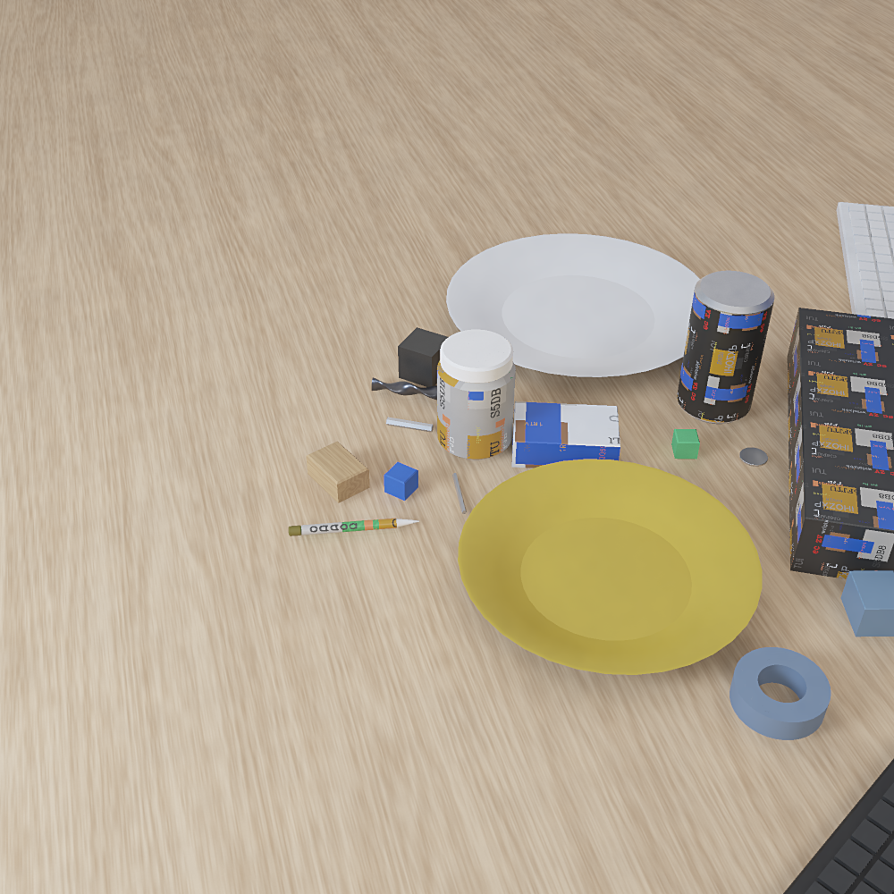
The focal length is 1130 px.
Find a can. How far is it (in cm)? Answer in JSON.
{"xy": [724, 346], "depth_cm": 94.9}
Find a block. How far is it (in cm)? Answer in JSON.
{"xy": [400, 481], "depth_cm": 91.4}
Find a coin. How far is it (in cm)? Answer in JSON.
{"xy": [754, 457], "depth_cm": 96.7}
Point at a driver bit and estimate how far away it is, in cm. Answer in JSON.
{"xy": [409, 425], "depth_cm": 99.5}
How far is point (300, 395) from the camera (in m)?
1.036
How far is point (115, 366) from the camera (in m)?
1.071
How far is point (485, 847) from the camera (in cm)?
68.5
